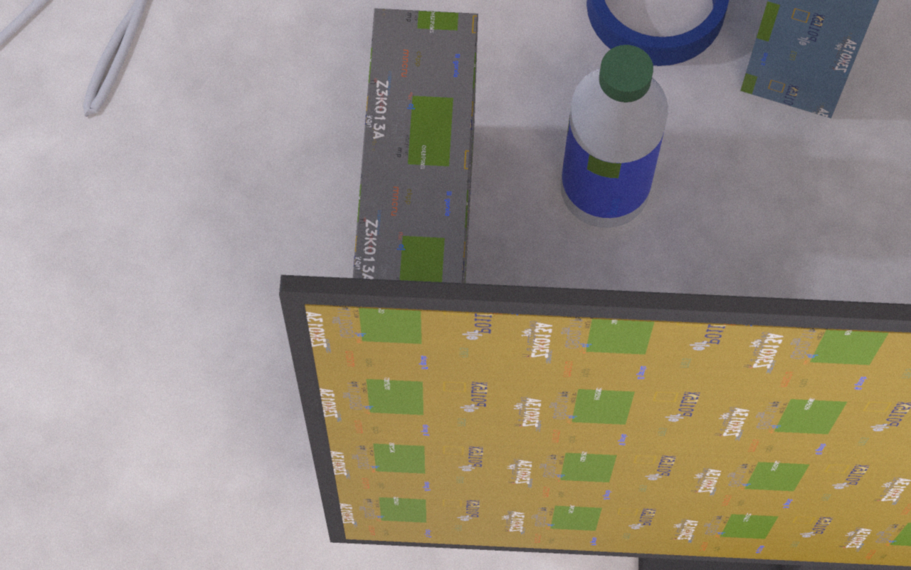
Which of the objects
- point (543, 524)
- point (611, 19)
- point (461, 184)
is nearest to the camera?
point (543, 524)

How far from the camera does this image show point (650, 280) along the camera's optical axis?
1.211m

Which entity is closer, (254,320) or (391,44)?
(391,44)

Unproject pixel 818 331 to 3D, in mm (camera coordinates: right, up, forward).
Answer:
(133, -17, 708)

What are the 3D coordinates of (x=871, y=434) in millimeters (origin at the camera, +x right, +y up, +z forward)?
(176, -63, 814)

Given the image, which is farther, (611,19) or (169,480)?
(611,19)

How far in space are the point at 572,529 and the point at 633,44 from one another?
39.5cm

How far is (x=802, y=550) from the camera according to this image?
39.08 inches

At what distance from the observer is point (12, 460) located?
116.4 cm

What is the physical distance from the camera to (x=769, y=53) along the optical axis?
47.56 inches

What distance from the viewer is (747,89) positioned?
1257 millimetres

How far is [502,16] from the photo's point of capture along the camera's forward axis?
1283 mm

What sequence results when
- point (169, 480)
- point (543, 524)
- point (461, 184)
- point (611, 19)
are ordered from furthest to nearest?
1. point (611, 19)
2. point (169, 480)
3. point (461, 184)
4. point (543, 524)

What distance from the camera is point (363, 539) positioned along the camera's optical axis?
101.4 cm

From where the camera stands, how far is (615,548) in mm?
1007

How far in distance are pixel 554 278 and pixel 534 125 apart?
108mm

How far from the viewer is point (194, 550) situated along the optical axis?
3.752 feet

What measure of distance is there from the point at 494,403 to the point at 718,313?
135 millimetres

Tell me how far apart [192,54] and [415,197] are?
27.0 cm

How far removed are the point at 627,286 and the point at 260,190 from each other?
9.52 inches

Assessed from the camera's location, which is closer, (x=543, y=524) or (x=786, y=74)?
(x=543, y=524)

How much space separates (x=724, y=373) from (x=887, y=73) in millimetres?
571

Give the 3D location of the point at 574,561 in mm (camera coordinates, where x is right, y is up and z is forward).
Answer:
(71, -164, 1142)
